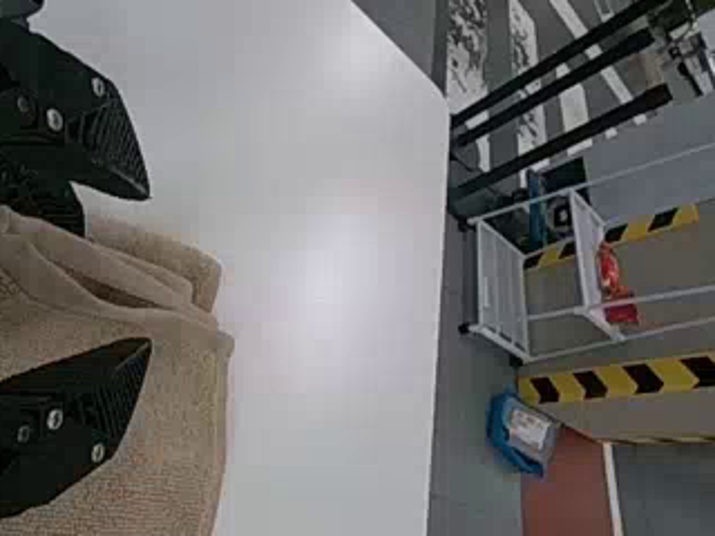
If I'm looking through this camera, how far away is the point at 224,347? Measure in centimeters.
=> The point at 224,347 sits about 30 cm away.
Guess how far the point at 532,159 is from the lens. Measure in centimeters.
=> Maybe 210 cm.
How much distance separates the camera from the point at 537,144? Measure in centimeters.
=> About 333 cm from the camera.
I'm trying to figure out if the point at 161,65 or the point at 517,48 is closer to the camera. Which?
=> It's the point at 161,65.
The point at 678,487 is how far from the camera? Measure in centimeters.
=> 329 cm, roughly.
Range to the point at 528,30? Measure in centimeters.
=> Depth: 399 cm.
